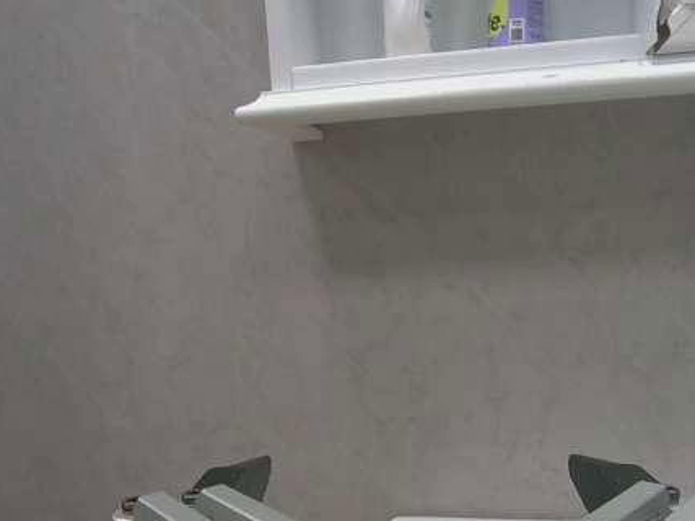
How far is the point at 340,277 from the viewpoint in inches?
23.40

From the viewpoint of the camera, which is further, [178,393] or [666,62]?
[178,393]

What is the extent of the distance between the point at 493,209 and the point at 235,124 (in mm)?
250

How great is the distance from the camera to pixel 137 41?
0.626 metres

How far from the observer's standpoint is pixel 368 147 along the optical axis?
1.901 ft

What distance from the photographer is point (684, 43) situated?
1.357 feet

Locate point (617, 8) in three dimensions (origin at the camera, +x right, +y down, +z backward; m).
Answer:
(0.220, -0.204, -0.523)

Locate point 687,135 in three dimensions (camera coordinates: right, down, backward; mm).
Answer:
(279, -103, -515)

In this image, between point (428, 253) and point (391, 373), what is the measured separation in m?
0.118

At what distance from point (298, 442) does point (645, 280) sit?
35.4 centimetres

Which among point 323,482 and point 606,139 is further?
point 323,482

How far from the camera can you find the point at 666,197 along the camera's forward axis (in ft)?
1.714

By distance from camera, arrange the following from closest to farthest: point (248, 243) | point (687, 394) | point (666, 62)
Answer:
point (666, 62)
point (687, 394)
point (248, 243)

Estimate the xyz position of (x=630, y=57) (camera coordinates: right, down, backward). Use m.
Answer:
(0.191, -0.136, -0.429)

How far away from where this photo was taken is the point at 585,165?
536mm

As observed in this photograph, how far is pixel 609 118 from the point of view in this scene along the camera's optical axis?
529 millimetres

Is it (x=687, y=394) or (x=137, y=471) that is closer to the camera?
(x=687, y=394)

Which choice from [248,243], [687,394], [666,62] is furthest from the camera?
[248,243]

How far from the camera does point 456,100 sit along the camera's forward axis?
1.470ft

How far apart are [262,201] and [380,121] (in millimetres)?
131

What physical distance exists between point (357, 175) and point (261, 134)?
0.098 meters

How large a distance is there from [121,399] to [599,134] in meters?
0.525

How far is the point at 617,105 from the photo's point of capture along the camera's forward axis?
0.527 m
